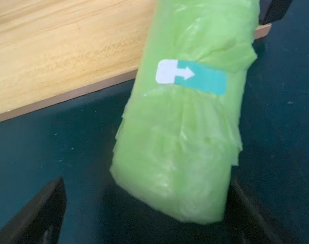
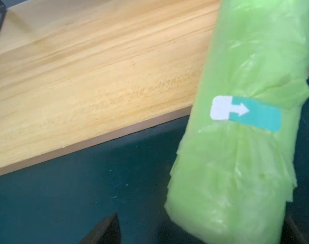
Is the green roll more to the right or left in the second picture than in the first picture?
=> right
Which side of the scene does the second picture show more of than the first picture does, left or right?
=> left
